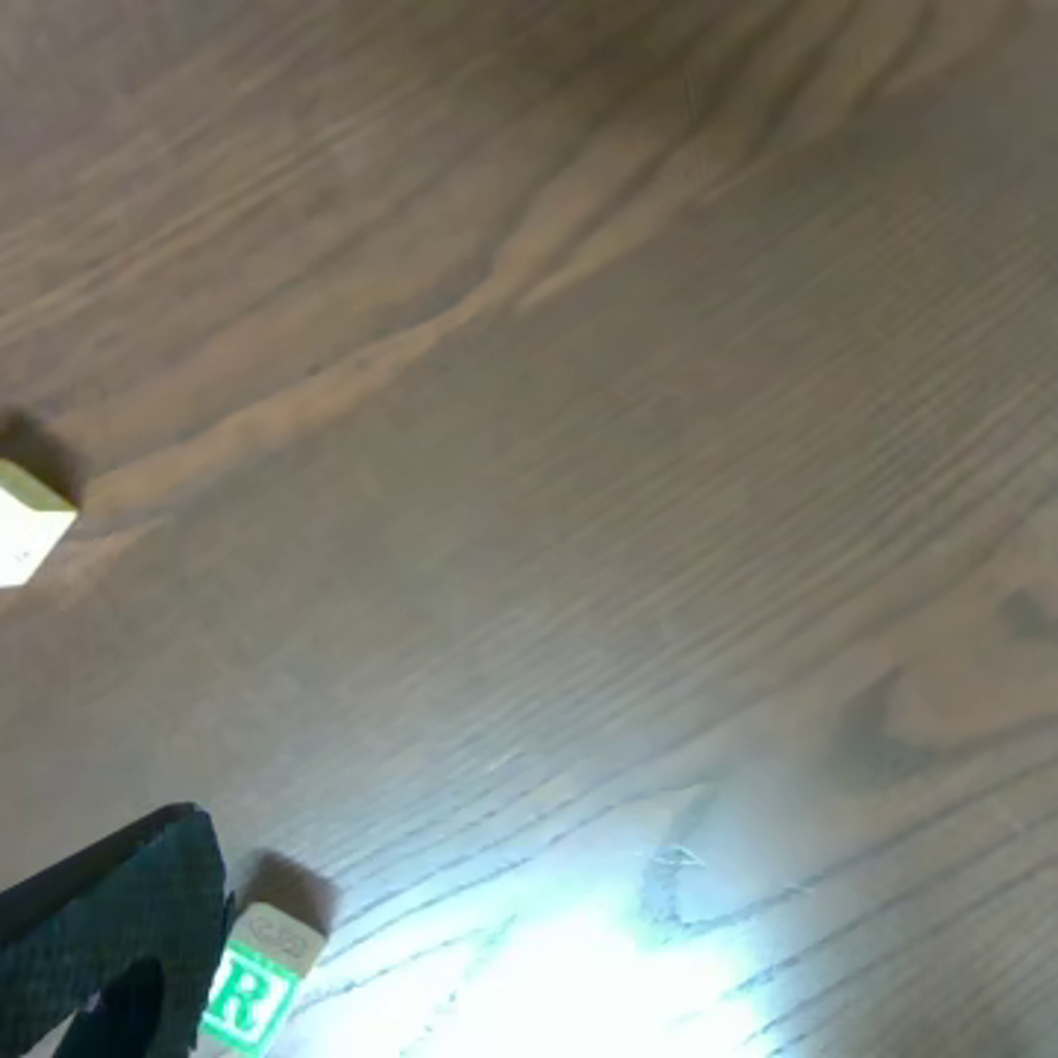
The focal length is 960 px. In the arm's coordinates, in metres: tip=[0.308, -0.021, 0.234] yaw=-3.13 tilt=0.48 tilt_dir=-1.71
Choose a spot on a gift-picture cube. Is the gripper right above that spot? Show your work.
Gift-picture cube: at (274, 950)
Where the gripper would land: (621, 652)
Offset right in the image ≈ -0.112 m
Offset up in the image ≈ -0.095 m
Image right, in the arm's axes = (cos(yaw), sin(yaw)) = (cos(-3.13), sin(-3.13)) = (-1.000, -0.012)
Image up, in the arm's axes = (-sin(yaw), cos(yaw)) = (0.012, -1.000)
Move = offset right * image right + offset up * image up = -0.112 * (-1.000, -0.012) + (-0.095) * (0.012, -1.000) = (0.111, 0.096) m
Target = tip + move = (0.308, -0.021) + (0.111, 0.096) = (0.419, 0.075) m
Distance to move = sqrt(0.111^2 + 0.096^2) = 0.147 m
Lined up (within 0.02 m)? 0.147 >= 0.02, so no
